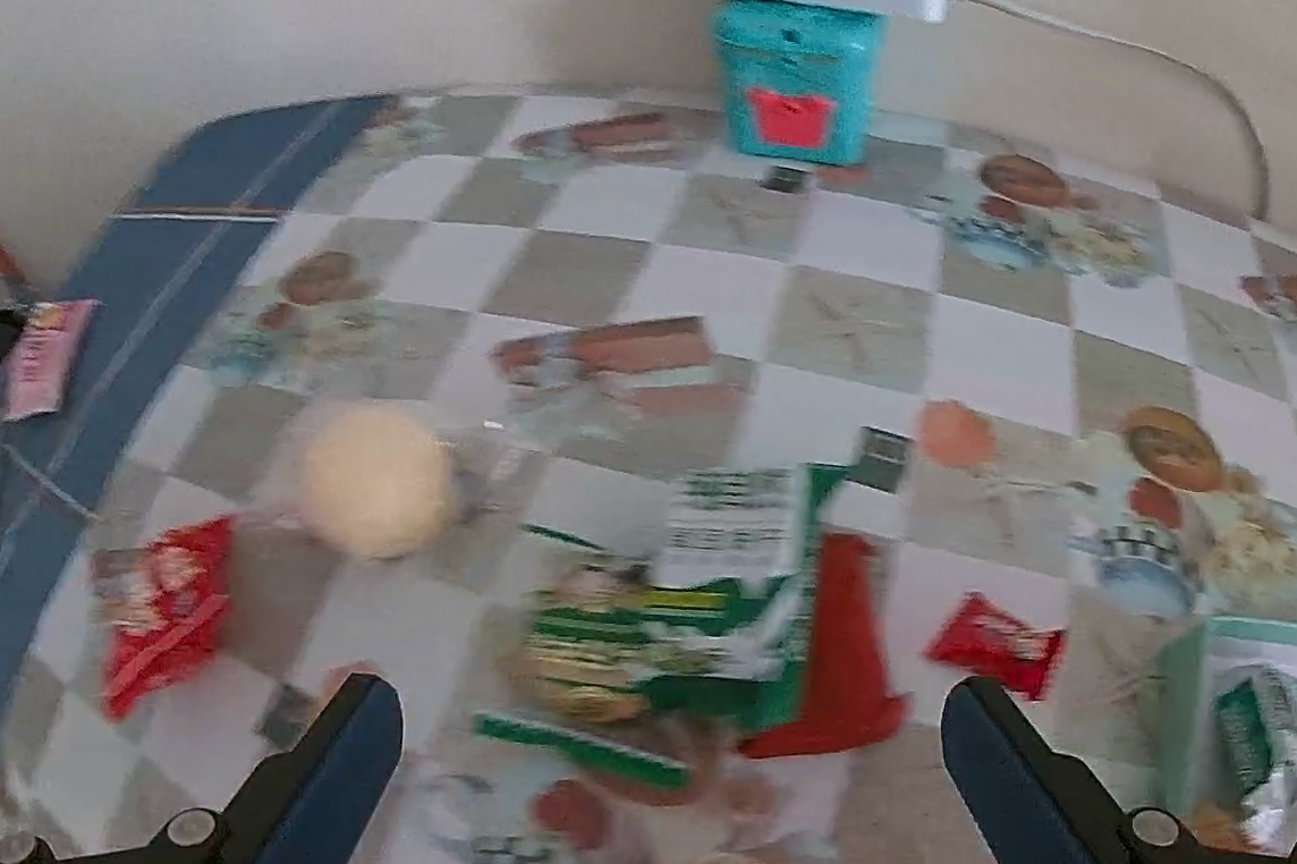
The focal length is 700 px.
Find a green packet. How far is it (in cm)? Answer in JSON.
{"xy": [704, 628], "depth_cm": 18.1}
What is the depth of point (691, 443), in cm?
26.3
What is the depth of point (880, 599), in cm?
22.6
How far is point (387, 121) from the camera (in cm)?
41.7
